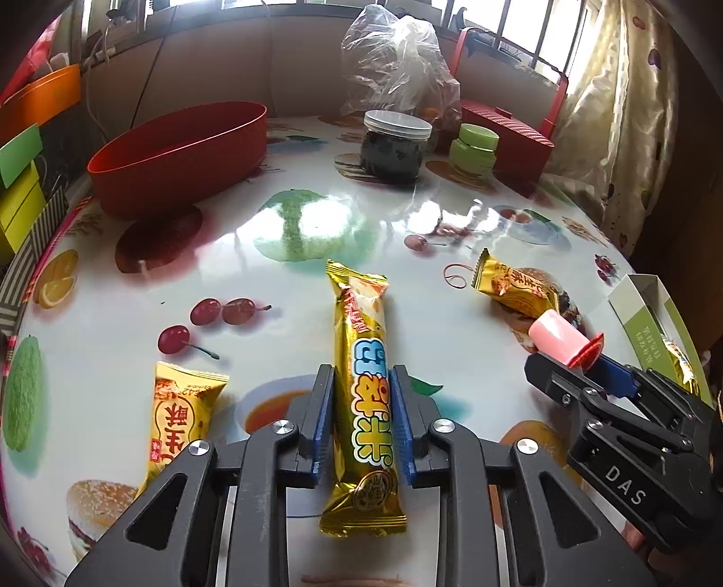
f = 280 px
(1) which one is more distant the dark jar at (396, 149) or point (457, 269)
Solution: The dark jar at (396, 149), by depth.
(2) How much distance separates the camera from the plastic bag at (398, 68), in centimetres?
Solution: 24.6 centimetres from the camera.
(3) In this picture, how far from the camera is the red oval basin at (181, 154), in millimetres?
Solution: Somewhere near 160 millimetres.
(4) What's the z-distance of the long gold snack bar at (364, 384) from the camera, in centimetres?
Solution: 10.5 centimetres from the camera.
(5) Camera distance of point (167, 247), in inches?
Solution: It's roughly 6.6 inches from the lens.
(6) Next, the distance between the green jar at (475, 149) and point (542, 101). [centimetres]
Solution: I'd say 52.1 centimetres.
